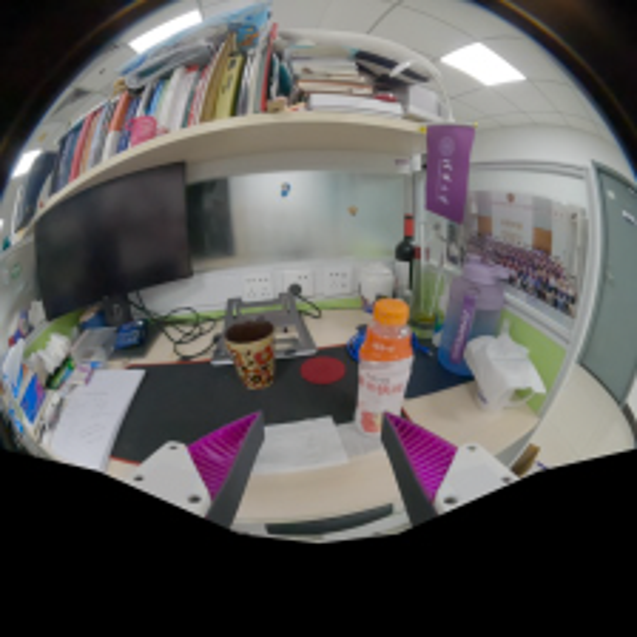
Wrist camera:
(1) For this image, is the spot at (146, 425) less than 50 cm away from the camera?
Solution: Yes.
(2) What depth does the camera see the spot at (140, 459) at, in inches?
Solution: 10.0 in.
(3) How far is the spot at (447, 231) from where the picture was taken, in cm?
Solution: 53.2 cm.
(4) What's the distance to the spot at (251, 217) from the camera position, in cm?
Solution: 63.3 cm.
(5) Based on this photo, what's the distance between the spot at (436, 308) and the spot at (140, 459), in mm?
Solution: 681 mm.
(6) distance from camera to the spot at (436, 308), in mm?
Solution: 558 mm.
